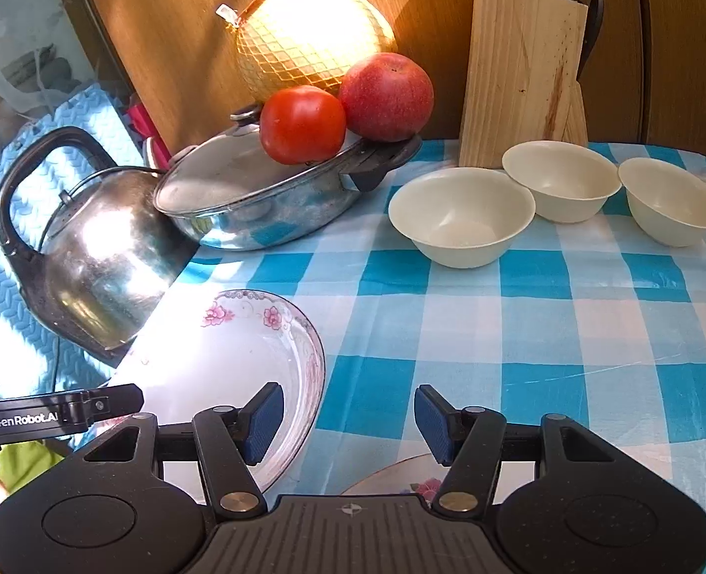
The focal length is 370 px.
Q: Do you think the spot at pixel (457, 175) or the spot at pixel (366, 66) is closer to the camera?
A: the spot at pixel (366, 66)
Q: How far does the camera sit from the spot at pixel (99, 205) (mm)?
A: around 347mm
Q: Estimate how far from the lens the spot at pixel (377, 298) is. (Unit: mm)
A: around 285mm
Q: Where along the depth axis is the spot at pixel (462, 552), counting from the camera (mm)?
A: around 42mm
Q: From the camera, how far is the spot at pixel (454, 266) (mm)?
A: around 278mm
